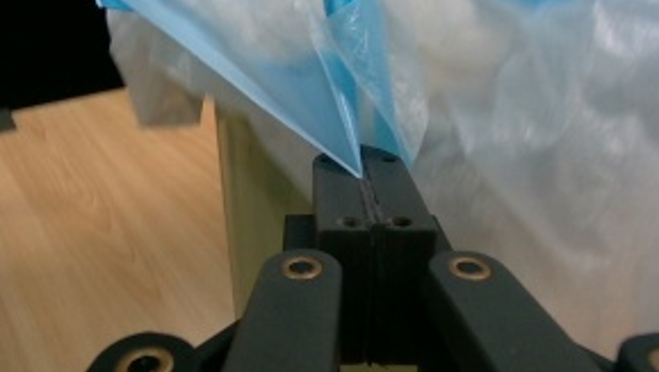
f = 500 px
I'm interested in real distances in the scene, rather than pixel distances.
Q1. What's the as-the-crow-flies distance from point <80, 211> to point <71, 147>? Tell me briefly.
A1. Approximately 10.0 centimetres.

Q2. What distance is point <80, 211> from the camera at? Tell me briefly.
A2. 37.4 centimetres or so.

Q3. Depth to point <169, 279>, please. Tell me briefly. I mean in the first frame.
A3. About 33.0 centimetres.

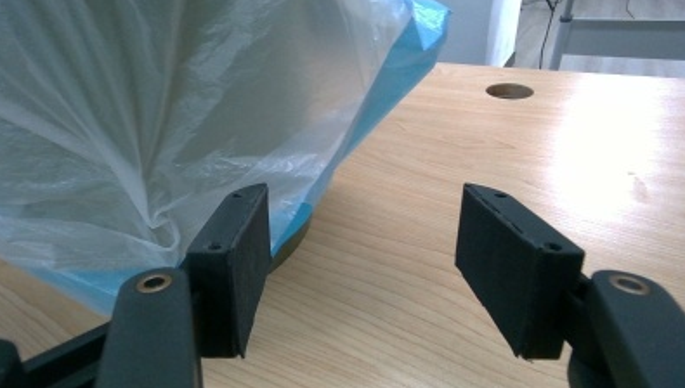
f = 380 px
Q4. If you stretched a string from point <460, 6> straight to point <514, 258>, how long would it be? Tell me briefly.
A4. Approximately 182.1 centimetres.

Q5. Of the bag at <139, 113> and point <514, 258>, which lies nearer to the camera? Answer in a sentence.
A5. That's point <514, 258>.

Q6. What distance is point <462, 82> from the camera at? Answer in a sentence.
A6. The depth is 45.9 centimetres.

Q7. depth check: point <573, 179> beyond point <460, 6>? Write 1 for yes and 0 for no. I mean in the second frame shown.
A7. 0

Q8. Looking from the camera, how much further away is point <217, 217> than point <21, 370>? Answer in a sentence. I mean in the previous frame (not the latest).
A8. That's about 12.3 centimetres.

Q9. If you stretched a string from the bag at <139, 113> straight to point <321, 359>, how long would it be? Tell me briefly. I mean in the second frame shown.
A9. Roughly 13.2 centimetres.

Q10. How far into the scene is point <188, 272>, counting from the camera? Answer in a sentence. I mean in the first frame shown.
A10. That's 33.7 centimetres.

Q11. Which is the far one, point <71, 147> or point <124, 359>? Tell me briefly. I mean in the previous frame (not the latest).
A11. point <71, 147>

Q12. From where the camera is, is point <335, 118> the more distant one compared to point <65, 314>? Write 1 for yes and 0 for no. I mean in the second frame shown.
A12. 0

